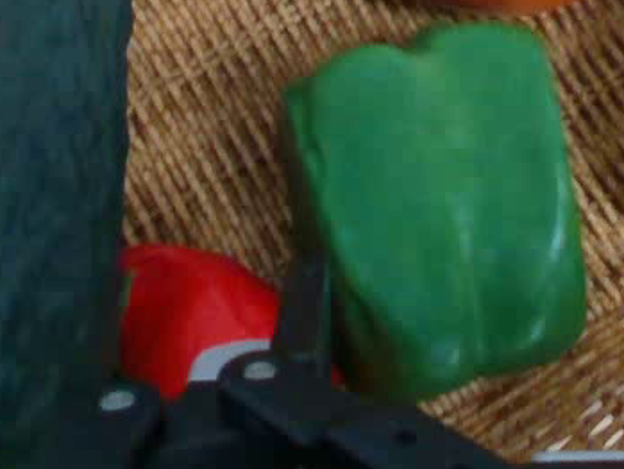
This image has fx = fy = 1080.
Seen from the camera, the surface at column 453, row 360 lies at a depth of 22.9 cm.
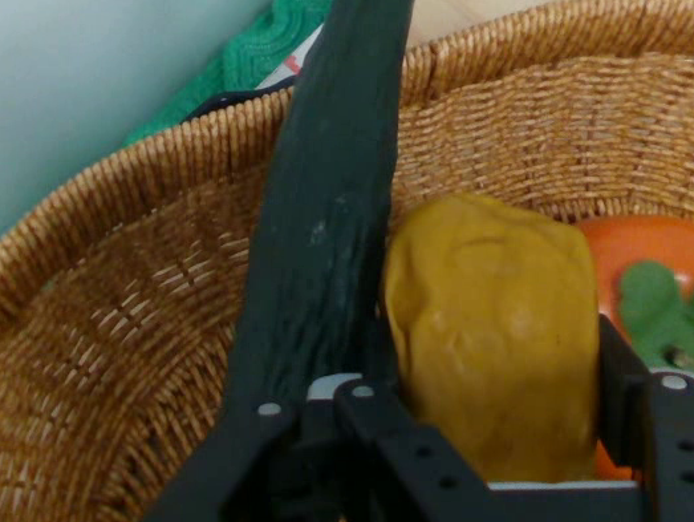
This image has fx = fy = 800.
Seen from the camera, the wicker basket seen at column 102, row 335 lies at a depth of 25.6 cm.
